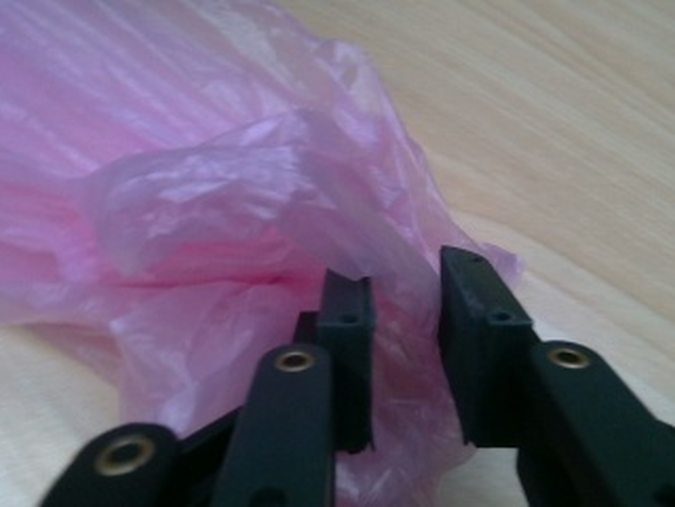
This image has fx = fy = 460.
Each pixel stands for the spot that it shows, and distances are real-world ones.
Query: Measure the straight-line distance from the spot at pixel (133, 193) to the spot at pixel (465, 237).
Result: Around 0.076 metres, point to point.
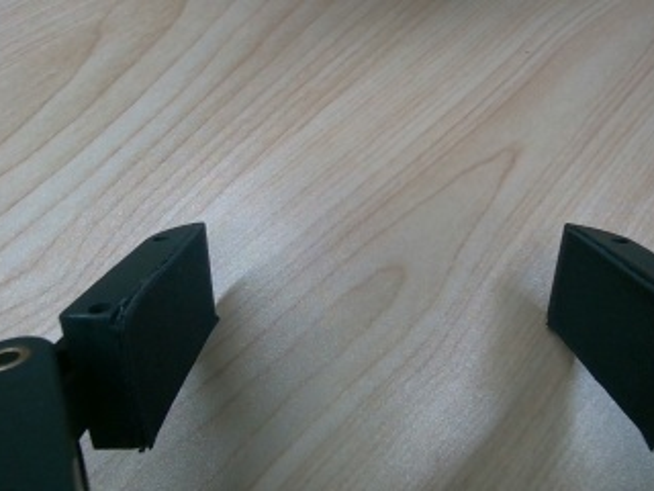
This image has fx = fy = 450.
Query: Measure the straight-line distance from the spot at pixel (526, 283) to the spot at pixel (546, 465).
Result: Around 0.039 metres, point to point.
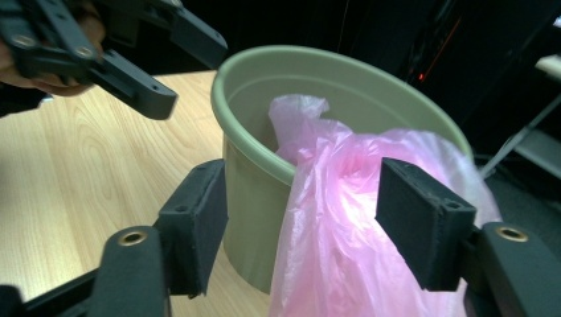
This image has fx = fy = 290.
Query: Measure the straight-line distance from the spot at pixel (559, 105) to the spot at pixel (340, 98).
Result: Around 1.762 metres, point to point.
